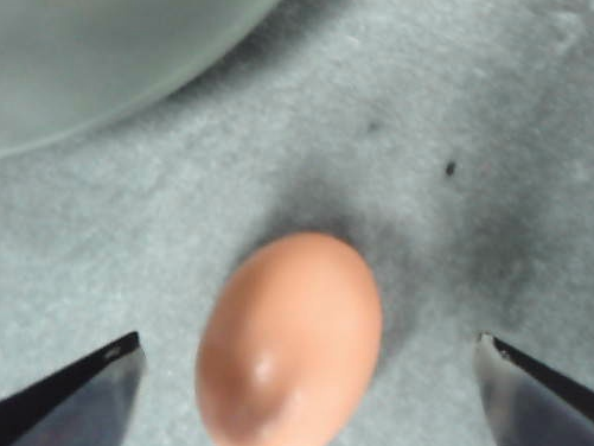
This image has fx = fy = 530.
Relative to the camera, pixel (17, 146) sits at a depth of 12.6 centimeters.
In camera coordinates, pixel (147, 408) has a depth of 16.3 centimeters.
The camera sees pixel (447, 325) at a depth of 14.9 centimeters.
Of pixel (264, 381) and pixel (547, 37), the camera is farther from pixel (547, 37).
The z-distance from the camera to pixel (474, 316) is 14.7 centimeters.
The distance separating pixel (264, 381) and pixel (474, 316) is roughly 6.4 centimeters.
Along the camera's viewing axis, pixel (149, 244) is 16.3 centimeters out.
